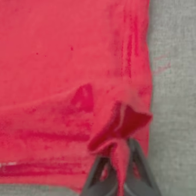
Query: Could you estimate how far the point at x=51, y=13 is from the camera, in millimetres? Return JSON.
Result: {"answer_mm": 191}
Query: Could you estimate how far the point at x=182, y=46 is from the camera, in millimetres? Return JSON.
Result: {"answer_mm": 155}
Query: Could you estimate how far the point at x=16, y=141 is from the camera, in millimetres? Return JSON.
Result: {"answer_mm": 145}
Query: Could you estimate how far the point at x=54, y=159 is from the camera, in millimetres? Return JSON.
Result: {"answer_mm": 134}
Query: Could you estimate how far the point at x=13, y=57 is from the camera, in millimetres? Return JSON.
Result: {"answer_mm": 179}
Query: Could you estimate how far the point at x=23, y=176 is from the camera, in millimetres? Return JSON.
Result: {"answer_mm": 136}
